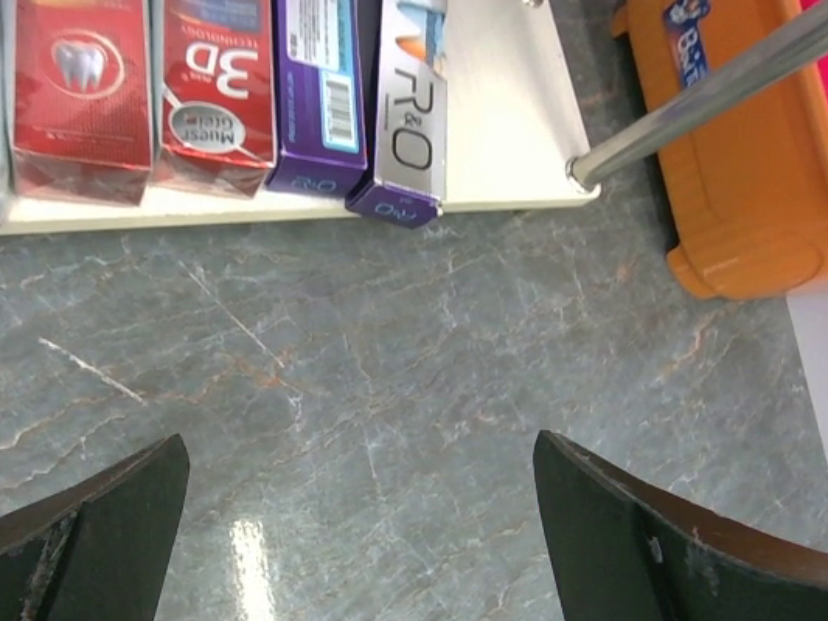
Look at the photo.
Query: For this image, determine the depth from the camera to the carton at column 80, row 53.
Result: 27.0 cm
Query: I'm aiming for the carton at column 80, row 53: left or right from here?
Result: left
